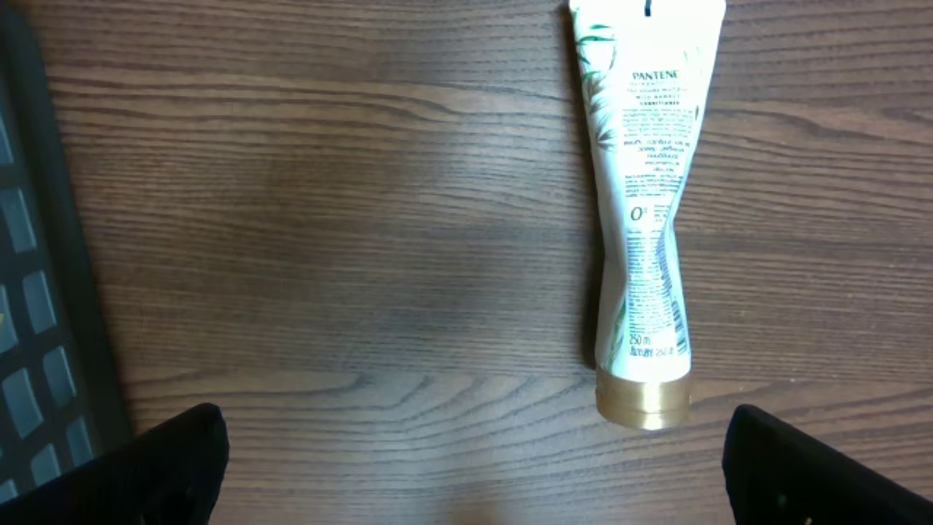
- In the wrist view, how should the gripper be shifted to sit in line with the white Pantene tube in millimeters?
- Right: 84 mm / up: 68 mm.
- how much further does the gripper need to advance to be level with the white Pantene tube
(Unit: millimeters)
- 174 mm.
